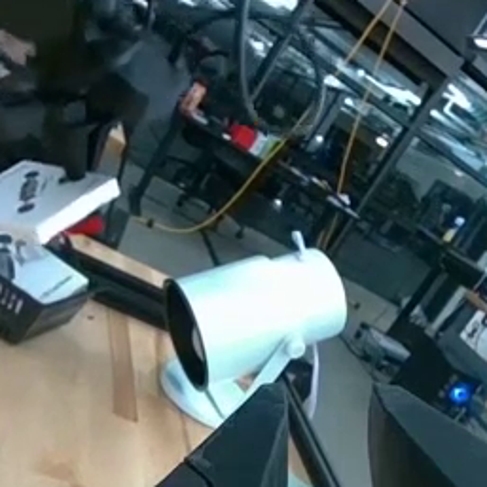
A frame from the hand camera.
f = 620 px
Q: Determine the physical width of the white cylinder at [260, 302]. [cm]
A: 9.0cm
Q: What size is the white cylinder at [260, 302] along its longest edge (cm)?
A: 16.8cm
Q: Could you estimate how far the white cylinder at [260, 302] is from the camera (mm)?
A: 549mm
